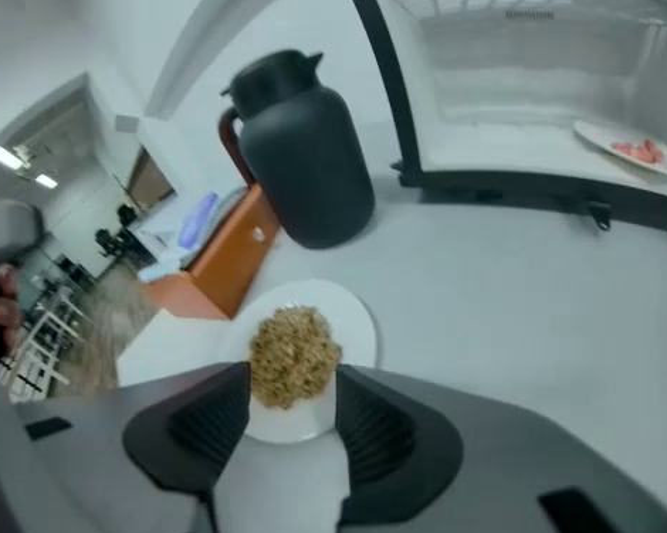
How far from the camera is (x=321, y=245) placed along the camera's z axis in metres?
0.274

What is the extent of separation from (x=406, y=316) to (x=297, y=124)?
198 millimetres

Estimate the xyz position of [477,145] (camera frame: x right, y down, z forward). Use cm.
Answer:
(17.3, -13.9, 21.5)

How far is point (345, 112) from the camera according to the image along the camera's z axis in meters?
0.196

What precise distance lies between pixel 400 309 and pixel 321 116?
0.191 meters

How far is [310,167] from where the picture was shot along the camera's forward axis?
201mm

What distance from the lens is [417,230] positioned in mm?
249

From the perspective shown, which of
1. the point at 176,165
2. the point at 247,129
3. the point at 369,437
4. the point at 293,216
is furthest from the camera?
the point at 176,165

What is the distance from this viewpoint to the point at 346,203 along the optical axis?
0.775 feet

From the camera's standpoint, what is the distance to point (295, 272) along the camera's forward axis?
0.879 ft

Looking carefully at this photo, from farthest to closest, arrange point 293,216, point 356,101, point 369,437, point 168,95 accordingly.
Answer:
point 168,95 → point 356,101 → point 293,216 → point 369,437

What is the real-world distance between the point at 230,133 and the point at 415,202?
272 mm

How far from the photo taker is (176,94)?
0.956 metres

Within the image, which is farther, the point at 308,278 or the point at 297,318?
the point at 308,278

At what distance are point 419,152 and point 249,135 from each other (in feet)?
0.596

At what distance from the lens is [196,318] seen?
0.262 meters

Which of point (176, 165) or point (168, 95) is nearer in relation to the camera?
point (168, 95)

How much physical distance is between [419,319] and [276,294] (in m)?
0.147

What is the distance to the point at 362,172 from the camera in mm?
235

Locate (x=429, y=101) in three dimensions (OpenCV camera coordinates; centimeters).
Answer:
(12.1, -19.4, 21.3)

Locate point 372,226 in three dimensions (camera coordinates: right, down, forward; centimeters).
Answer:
(5.2, -5.3, 28.2)

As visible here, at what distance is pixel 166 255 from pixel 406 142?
13.71 inches

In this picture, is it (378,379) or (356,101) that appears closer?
(378,379)
